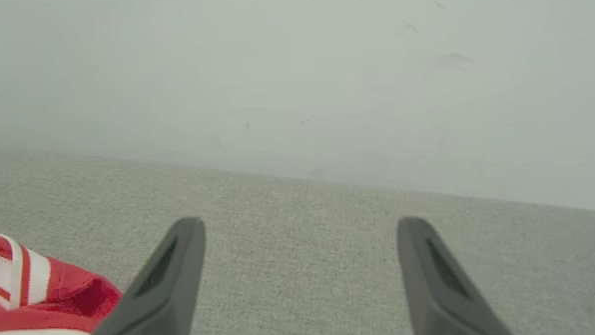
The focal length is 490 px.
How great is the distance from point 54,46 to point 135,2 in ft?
0.400

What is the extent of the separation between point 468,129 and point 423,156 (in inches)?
2.31

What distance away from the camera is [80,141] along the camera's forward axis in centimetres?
64.4

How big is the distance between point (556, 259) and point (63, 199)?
0.350 m

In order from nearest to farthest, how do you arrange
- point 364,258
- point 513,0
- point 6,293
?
point 6,293, point 364,258, point 513,0

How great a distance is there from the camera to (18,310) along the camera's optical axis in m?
0.223

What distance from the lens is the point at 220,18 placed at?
0.554 meters

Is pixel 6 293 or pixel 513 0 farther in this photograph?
pixel 513 0

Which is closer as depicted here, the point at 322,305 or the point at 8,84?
the point at 322,305

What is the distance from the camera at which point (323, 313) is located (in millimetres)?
259

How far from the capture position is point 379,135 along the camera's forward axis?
0.583 meters

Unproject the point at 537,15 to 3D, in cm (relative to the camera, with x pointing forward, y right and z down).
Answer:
(50.6, 24.3, -15.3)

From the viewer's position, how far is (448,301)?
8.2 cm

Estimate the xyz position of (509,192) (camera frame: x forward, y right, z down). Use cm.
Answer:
(58.8, 25.5, 3.0)

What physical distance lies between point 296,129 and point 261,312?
1.181ft

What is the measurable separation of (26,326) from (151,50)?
42.0 centimetres

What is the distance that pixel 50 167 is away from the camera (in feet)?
1.361

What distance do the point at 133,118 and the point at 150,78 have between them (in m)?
0.059

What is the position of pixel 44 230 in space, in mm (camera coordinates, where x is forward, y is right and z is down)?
(318, -166, 41)

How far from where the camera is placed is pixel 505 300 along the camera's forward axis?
281mm

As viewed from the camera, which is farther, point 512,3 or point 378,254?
point 512,3

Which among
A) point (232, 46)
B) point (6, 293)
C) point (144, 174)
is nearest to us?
point (6, 293)

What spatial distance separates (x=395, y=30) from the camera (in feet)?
1.748
